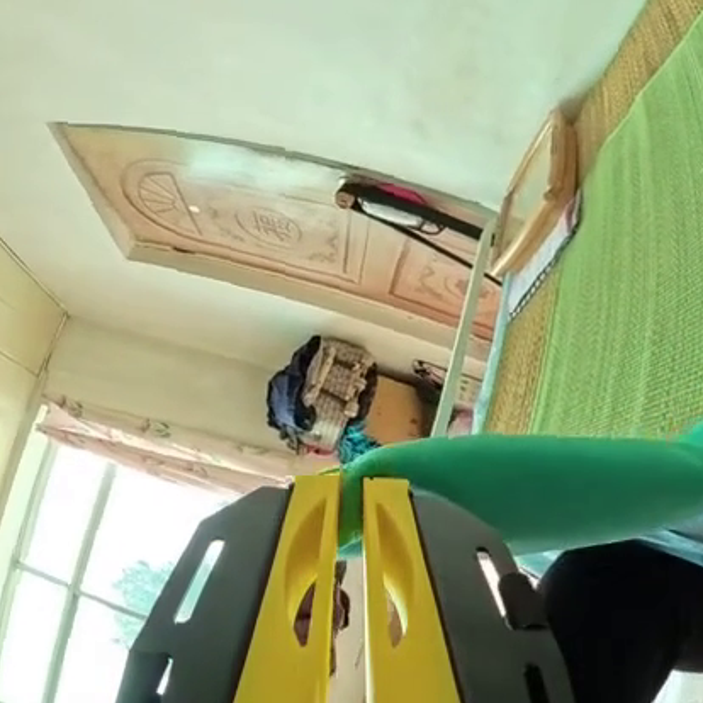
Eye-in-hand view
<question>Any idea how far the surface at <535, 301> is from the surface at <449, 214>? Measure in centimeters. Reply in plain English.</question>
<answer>Estimated: 67 centimetres.</answer>
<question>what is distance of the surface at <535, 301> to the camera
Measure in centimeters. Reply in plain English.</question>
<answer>Close to 112 centimetres.</answer>
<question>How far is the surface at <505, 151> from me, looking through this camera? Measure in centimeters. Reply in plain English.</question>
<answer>The camera is 139 centimetres from the surface at <505, 151>.</answer>
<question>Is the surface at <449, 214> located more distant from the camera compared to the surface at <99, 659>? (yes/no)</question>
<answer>no</answer>
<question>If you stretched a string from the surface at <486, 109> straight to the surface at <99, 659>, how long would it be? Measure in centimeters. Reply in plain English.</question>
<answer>About 430 centimetres, straight-line.</answer>
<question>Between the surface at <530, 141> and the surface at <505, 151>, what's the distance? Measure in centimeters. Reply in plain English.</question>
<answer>It comes to 9 centimetres.</answer>
